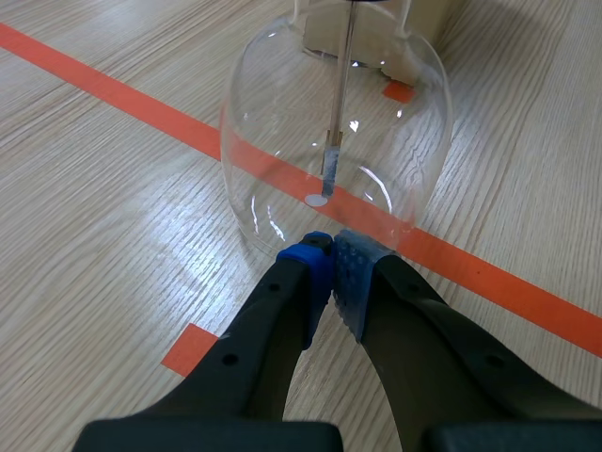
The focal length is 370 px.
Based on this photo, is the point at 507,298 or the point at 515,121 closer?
the point at 507,298

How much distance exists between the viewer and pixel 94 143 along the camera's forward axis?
0.21 metres

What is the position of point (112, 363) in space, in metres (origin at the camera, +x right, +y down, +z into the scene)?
(-0.078, 0.053, 0.150)

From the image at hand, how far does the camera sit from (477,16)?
318 mm

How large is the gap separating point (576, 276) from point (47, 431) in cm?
24.2

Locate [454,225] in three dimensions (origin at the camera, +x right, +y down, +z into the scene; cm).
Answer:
(8.0, -0.4, 19.6)

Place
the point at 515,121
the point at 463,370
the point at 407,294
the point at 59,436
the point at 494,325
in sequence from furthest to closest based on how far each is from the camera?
the point at 515,121, the point at 494,325, the point at 59,436, the point at 407,294, the point at 463,370

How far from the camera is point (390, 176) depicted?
0.21 metres

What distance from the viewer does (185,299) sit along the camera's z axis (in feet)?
0.55

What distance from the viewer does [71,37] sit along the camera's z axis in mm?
268

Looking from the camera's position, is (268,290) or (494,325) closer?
(268,290)

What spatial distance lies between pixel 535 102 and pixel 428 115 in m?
0.08

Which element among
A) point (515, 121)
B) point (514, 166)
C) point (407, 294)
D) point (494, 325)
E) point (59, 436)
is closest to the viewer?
point (407, 294)

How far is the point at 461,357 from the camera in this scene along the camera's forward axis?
6.7 centimetres

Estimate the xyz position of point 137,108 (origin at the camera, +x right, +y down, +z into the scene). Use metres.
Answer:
(-0.105, -0.078, 0.231)

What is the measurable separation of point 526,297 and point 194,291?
0.16 metres

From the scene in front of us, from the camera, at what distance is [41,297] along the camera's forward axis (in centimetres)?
16.3

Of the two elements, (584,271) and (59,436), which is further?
(584,271)

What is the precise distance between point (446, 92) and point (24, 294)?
0.27 meters

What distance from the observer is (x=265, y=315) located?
3.15 inches

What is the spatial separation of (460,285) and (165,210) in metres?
0.15

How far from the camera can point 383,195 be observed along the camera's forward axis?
8.05 inches
